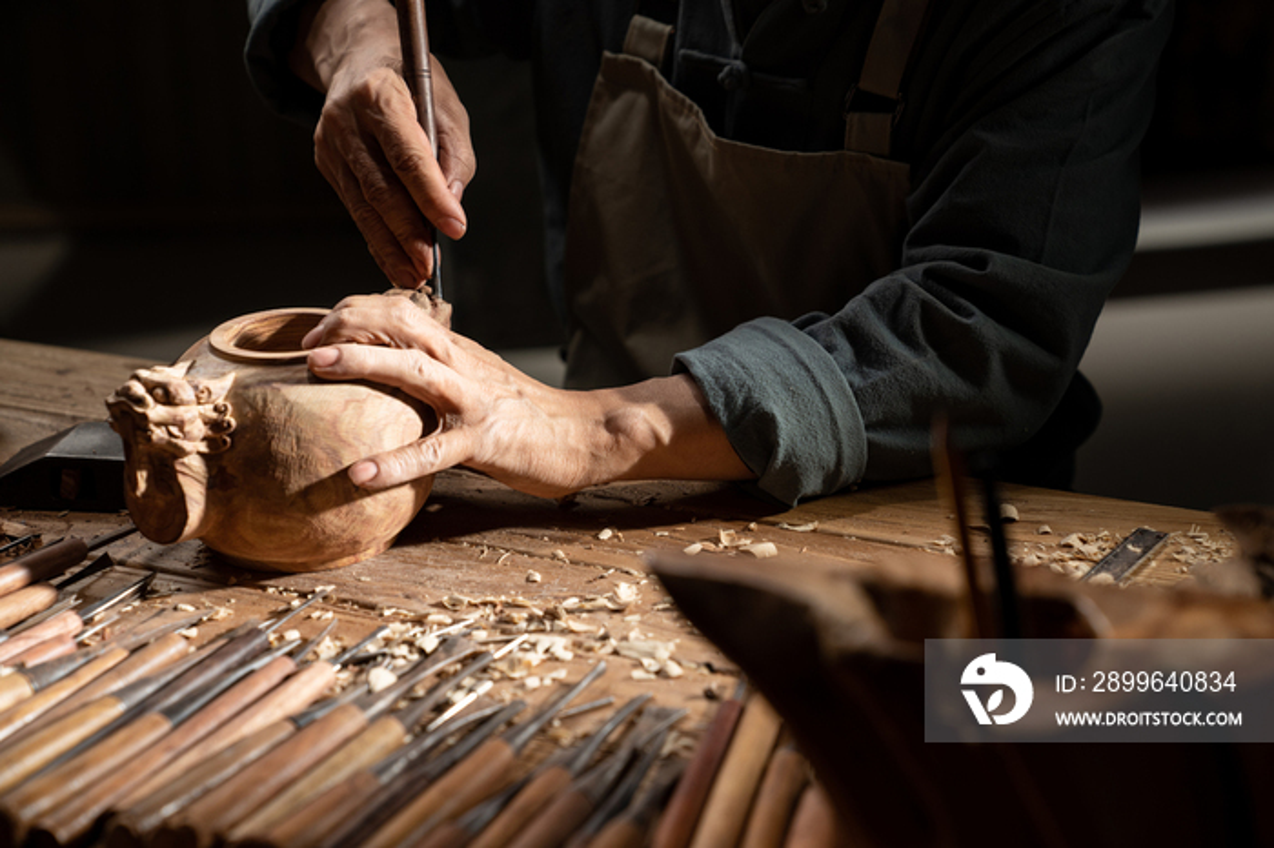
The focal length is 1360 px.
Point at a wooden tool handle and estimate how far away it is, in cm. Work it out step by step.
Location: (242, 726)
Edges: (121, 805), (333, 668)
Span in the image = sqrt((333 - 121)^2 + (805 - 668)^2) = 252 px
True span ≈ 11.5 cm
Distance = focal length * true span / span in the image = 1360 * 11.5 / 252 = 62.1 cm
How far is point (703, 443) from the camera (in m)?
0.82
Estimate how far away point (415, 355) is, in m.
0.74
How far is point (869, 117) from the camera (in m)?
0.90
